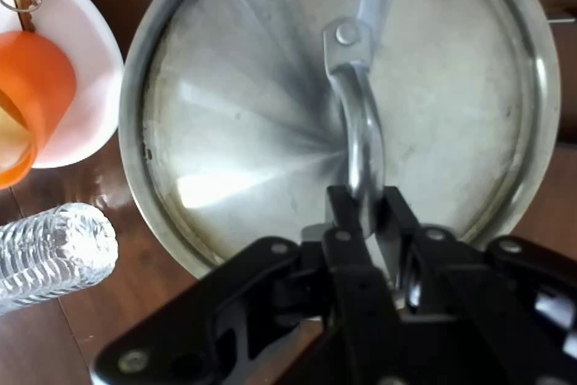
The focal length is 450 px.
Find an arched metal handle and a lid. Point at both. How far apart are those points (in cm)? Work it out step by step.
Arched metal handle: at (346, 32), depth ≈ 16.8 cm
Lid: at (442, 43), depth ≈ 17.6 cm
Difference in the image plane ≈ 3.8 cm
Depth difference = 17.6 − 16.8 = 0.8 cm
Straight-line distance = √(difference in the image plane² + depth difference²) = √(3.8² + 0.8²) = 3.9 cm
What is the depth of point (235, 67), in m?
0.176
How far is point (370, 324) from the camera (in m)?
0.085
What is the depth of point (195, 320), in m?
0.093
